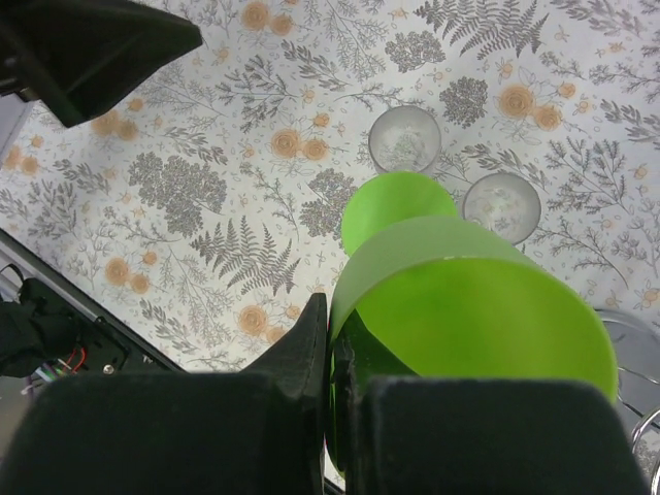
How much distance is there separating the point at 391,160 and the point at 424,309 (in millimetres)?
156

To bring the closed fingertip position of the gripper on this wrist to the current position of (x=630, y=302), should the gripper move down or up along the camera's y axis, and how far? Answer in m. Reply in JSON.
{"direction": "down", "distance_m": 0.039}

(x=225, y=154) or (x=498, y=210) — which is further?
(x=225, y=154)

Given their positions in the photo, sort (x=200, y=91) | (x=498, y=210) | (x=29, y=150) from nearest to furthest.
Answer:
(x=498, y=210), (x=200, y=91), (x=29, y=150)

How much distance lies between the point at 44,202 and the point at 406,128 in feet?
1.891

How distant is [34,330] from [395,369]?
1.875ft

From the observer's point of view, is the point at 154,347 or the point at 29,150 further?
the point at 29,150

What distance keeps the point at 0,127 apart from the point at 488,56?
72.0 cm

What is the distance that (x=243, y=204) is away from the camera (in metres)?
0.543

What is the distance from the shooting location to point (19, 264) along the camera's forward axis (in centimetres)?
60.5

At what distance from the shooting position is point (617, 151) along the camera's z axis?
0.462m

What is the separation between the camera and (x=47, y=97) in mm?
181

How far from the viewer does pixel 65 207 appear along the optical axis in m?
0.595

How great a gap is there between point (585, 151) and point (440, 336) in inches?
16.47

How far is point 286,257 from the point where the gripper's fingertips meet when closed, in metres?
0.387

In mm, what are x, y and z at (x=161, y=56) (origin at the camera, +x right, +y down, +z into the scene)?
(-92, -104, 213)

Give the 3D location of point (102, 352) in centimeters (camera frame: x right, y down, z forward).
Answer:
(-32.9, 14.2, 56.9)

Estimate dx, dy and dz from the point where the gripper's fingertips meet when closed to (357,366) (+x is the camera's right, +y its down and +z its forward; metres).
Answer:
(0.005, 0.004, -0.069)

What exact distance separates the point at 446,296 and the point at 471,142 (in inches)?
14.77

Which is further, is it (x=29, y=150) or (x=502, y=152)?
(x=29, y=150)

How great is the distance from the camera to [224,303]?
54.6 centimetres

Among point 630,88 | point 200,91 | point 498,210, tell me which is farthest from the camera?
point 200,91

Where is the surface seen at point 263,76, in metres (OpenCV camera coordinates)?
(-0.094, -0.236, 0.541)

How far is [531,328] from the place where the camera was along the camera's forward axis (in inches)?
5.74

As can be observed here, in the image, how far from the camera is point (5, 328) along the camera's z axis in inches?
18.24

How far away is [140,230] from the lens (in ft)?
1.873

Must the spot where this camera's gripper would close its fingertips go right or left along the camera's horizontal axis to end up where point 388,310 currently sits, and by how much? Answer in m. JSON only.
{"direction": "right", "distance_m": 0.024}
